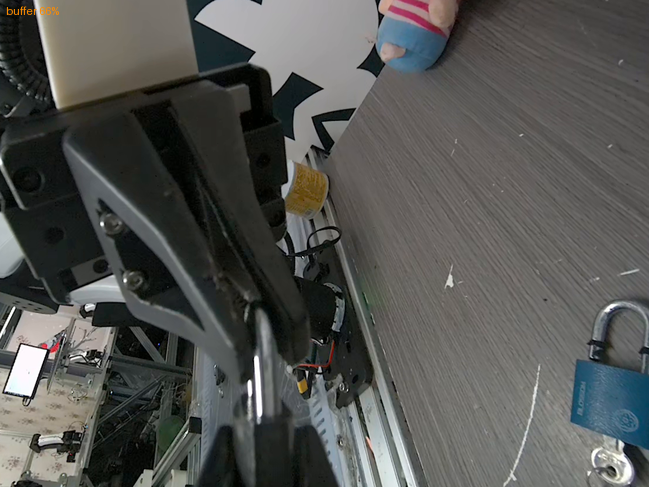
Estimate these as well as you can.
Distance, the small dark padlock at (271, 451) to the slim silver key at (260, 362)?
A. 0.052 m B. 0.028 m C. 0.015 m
C.
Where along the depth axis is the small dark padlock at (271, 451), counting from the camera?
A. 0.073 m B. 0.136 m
A.
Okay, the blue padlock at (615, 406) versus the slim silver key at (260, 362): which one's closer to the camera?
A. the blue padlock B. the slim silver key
B.
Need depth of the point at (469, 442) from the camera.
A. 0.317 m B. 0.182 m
A.
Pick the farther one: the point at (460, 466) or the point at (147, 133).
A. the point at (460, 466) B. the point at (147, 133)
A.
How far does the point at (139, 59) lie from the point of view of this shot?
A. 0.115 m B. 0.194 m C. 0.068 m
A.
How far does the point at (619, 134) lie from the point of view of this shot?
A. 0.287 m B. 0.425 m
A.
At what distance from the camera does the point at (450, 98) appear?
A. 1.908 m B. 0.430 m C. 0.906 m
B.
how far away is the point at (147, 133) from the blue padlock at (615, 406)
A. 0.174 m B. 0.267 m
B.
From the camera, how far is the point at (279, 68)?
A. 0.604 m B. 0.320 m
A.
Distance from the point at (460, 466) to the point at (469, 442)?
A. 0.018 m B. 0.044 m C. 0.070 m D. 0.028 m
A.
